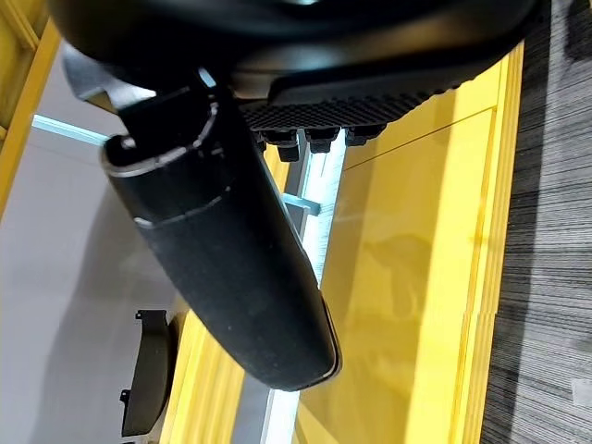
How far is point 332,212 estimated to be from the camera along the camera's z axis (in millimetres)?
825

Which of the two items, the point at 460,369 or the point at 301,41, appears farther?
the point at 460,369

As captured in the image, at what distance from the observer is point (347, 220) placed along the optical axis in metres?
0.734

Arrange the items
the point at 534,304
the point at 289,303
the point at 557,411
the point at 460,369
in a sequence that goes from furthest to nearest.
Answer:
the point at 534,304 → the point at 557,411 → the point at 460,369 → the point at 289,303

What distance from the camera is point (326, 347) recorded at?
86mm

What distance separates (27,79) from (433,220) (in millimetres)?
730

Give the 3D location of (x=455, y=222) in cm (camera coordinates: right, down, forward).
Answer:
(24.7, -1.4, 42.8)

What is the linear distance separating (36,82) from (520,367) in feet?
3.167

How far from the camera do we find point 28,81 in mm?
480

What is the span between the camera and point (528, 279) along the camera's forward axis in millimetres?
492

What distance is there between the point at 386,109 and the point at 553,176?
2.030ft

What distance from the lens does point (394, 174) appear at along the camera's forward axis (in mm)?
603

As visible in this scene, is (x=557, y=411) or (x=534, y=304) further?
(x=534, y=304)

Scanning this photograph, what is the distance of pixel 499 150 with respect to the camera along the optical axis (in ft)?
1.345

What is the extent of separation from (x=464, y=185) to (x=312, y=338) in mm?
449

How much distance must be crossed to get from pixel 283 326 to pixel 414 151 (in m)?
0.578

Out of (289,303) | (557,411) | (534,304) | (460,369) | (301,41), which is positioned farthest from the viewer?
(534,304)

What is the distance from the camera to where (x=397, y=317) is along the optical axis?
47.8 cm

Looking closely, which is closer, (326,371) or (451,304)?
(326,371)

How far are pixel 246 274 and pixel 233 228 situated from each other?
12mm

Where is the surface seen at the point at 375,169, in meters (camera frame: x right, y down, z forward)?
(0.197, -0.150, 0.678)

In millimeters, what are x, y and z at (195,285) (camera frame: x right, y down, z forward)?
(-22, 12, 63)

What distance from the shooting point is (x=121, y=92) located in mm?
47
